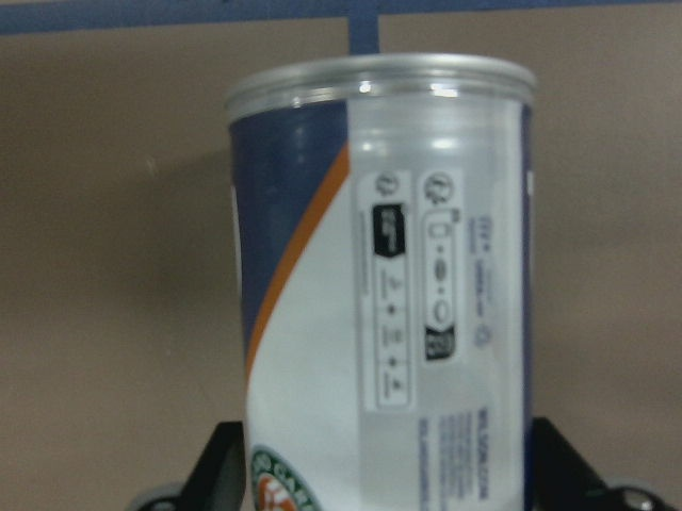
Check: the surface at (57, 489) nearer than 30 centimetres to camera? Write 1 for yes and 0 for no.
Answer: 1
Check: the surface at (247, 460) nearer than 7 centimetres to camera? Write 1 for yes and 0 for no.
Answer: 0
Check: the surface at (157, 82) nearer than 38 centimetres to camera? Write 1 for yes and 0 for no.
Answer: 1
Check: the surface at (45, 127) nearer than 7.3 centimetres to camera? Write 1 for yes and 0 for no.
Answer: 0
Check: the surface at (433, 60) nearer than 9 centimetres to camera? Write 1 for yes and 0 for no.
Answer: 0
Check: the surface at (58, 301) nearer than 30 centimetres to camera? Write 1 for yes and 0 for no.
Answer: 1
